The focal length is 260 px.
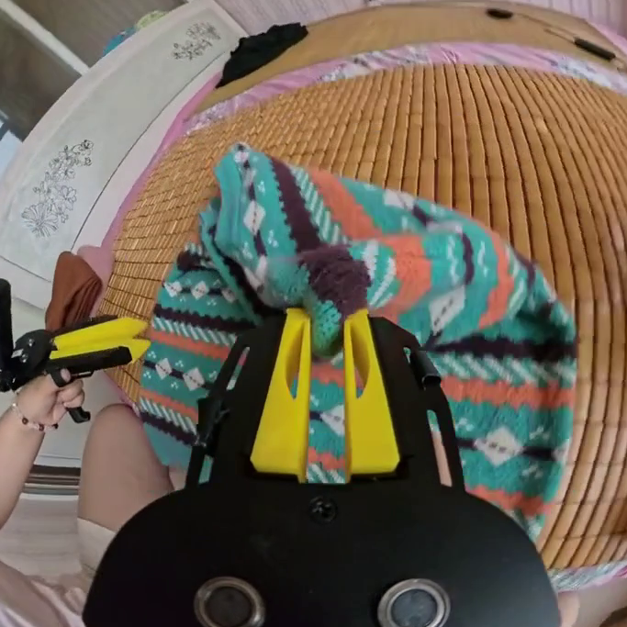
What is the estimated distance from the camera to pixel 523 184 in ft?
0.794

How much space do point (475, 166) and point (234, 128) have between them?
25.57 inches

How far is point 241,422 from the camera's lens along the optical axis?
0.069 metres

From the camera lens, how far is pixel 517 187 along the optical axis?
0.245 meters

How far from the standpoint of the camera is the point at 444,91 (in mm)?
343

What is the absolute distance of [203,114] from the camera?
32.62 inches

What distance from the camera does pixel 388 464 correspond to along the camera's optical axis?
0.057 metres

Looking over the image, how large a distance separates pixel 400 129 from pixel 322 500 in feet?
1.597

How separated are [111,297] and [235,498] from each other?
79.1cm

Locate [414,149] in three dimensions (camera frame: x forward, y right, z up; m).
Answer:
(0.331, 0.154, 0.254)

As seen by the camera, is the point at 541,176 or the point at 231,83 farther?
the point at 231,83

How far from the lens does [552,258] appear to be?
208 mm

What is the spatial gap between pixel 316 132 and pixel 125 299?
58.7 centimetres

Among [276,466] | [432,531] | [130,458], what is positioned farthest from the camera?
[130,458]

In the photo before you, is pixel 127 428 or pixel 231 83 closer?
pixel 127 428

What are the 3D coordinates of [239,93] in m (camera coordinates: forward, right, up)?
(0.760, -0.299, 0.850)

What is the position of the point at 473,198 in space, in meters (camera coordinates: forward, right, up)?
(0.271, 0.203, 0.146)

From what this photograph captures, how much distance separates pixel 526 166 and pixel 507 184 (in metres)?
0.051

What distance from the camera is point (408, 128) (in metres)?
0.353

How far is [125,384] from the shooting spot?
44.5 cm

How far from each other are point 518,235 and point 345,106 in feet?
1.435

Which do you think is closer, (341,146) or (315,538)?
(315,538)

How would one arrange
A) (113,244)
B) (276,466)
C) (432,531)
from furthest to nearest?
(113,244)
(276,466)
(432,531)
